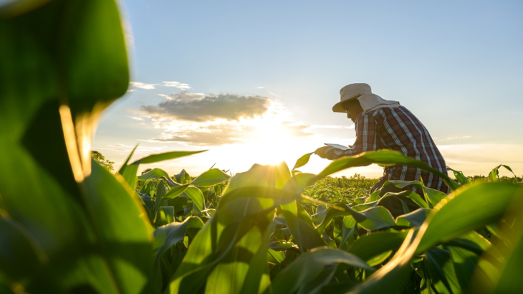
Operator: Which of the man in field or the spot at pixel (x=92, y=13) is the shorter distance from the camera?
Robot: The spot at pixel (x=92, y=13).
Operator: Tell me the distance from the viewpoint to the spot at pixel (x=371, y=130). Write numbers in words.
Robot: Two hundred nine centimetres.
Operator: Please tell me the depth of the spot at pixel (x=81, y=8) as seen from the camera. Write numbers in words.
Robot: Forty-seven centimetres.
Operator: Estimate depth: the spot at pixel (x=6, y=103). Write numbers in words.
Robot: Forty-eight centimetres.
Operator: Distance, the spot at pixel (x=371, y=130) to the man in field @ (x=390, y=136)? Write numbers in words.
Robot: Twelve centimetres.
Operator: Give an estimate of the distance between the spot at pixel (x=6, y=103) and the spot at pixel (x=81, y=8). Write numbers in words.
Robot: Seventeen centimetres.
